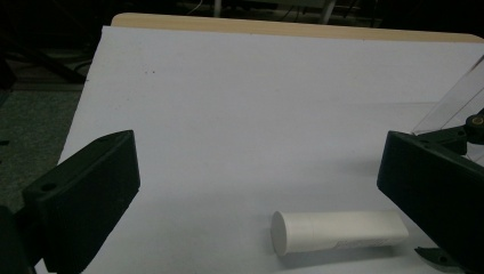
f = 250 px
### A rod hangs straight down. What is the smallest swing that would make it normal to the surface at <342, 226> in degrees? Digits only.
10

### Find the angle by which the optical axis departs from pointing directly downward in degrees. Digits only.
43

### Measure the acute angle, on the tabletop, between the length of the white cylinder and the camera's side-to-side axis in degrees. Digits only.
4

